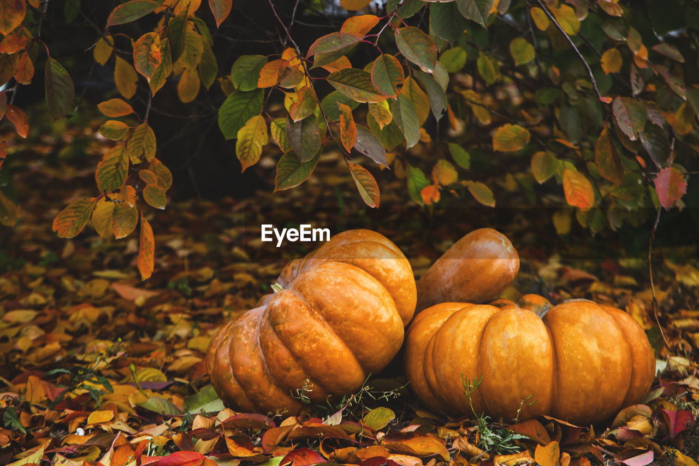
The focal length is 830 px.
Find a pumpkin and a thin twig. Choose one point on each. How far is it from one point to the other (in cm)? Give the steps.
Pumpkin: pixel (528, 358), depth ≈ 105.2 cm
Thin twig: pixel (651, 276), depth ≈ 113.2 cm
Offset in the image plane ≈ 20.9 cm
Depth offset = 113.2 − 105.2 = 8.0 cm
Straight-line distance = √(offset in the image plane² + depth offset²) = √(20.9² + 8.0²) = 22.4 cm
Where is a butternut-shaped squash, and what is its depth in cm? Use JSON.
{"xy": [469, 270], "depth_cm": 122.3}
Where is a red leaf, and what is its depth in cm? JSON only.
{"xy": [144, 248], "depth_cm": 101.1}
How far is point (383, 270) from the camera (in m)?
1.144
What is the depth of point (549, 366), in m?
1.058
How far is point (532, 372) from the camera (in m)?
1.052
